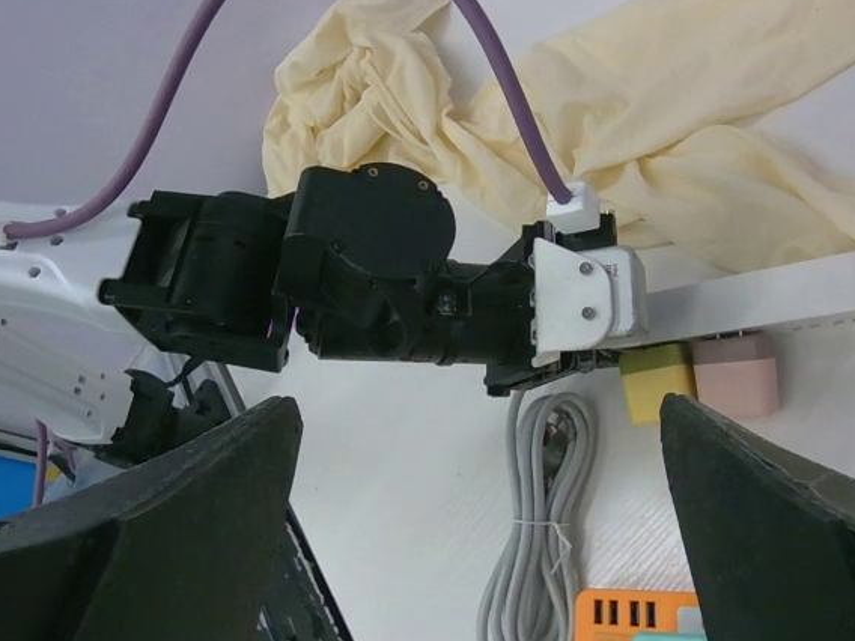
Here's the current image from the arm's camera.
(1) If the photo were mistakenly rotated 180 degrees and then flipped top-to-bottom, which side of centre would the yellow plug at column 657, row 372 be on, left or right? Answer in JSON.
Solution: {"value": "left"}
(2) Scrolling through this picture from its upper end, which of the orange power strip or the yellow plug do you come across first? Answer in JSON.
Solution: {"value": "the yellow plug"}
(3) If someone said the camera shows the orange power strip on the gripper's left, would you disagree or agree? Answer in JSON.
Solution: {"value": "disagree"}
